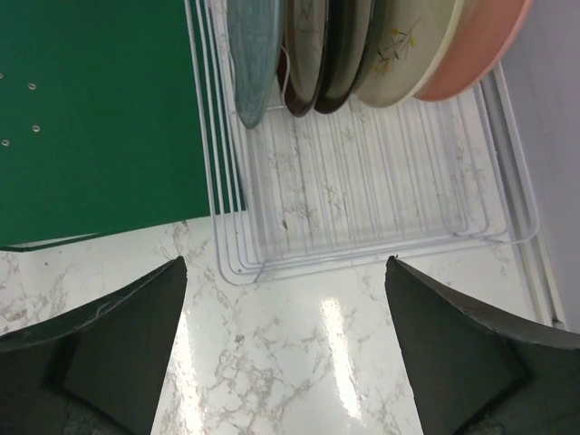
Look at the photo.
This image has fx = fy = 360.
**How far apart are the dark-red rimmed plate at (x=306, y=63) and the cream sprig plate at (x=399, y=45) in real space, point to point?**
0.097m or so.

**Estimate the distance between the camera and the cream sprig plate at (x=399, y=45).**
Roughly 0.364m.

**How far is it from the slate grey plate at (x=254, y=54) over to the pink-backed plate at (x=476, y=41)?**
Straight line: 0.209m.

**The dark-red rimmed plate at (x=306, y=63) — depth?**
It's roughly 0.372m from the lens.

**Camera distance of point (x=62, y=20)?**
Maybe 0.437m.

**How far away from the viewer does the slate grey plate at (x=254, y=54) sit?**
Depth: 0.346m.

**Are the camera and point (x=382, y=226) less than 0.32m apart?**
No

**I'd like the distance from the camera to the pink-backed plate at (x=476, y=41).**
0.324m, roughly.

